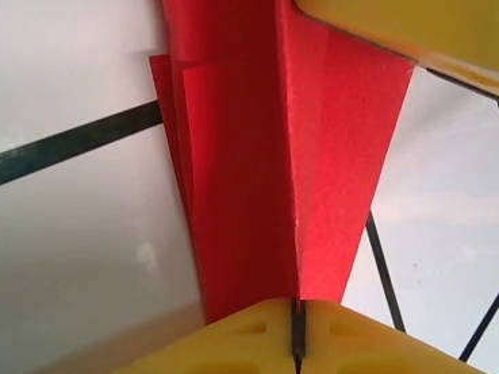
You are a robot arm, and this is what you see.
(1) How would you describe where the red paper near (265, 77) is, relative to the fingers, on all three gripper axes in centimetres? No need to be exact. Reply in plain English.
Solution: In the tool frame, the red paper near (265, 77) is offset from the fingertips by 1 cm left, 4 cm up and 1 cm forward.
